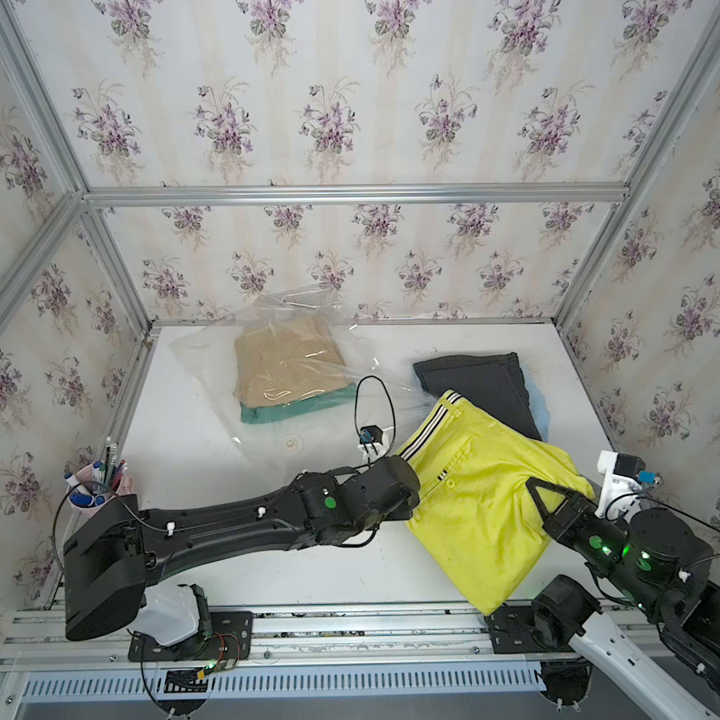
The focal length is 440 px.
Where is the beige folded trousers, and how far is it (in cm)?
(290, 359), 100.3 cm
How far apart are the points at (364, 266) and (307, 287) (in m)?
0.165
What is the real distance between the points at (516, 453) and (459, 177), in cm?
62.7
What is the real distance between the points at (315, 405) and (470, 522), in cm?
42.7
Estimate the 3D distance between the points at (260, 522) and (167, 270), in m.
0.852
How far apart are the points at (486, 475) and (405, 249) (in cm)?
63.0
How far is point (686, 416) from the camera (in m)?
0.859
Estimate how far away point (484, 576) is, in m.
0.664
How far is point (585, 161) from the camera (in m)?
0.943
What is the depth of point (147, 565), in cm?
40.8
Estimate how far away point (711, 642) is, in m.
0.430
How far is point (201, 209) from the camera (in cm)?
101.7
